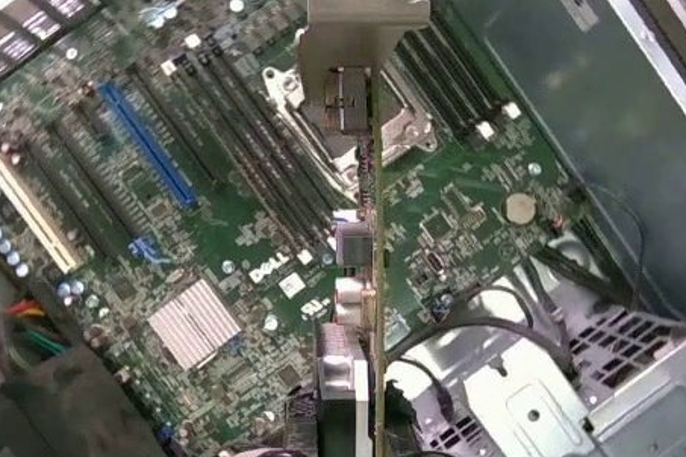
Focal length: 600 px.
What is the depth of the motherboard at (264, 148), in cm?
37.7
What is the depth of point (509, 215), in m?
0.377
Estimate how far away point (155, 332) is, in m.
0.377
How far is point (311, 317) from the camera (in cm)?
38.0
